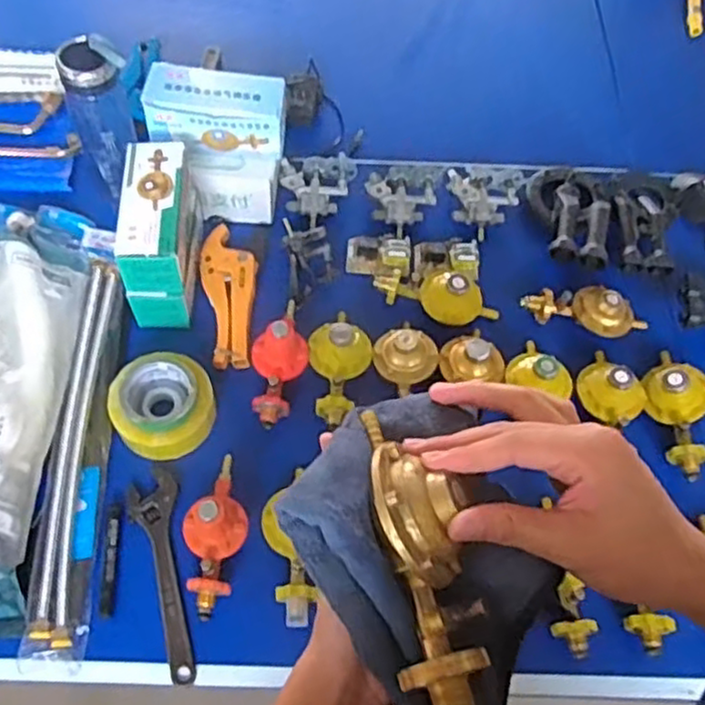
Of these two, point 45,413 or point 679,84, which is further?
point 679,84

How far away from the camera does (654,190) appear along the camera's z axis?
113.1 cm

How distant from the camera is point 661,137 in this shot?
1255 mm

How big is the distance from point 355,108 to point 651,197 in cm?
49.5

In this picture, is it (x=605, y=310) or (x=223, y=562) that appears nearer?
(x=223, y=562)

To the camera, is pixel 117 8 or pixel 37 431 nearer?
pixel 37 431

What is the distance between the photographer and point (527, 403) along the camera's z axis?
0.434 metres

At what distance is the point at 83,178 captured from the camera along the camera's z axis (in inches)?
42.80

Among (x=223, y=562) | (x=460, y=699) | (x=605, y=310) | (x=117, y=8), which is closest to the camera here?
(x=460, y=699)

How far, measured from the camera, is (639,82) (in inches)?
52.31

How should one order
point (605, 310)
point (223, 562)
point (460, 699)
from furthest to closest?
point (605, 310) > point (223, 562) > point (460, 699)

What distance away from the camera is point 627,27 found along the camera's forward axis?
136.7cm

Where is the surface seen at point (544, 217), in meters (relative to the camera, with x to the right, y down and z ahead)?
(0.275, -0.194, 1.051)

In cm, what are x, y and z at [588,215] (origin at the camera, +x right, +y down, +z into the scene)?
(33.5, -19.4, 104.0)

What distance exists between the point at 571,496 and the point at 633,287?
72.4 cm

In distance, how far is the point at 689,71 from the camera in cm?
133.5

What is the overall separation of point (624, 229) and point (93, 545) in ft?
2.739

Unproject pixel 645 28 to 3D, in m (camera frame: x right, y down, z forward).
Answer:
(0.539, -0.597, 1.374)

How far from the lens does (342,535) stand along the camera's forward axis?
0.368 metres

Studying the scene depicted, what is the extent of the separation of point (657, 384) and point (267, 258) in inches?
21.80

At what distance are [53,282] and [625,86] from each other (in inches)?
40.87

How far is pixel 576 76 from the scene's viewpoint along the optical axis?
1326 millimetres

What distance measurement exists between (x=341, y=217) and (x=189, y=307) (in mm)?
267
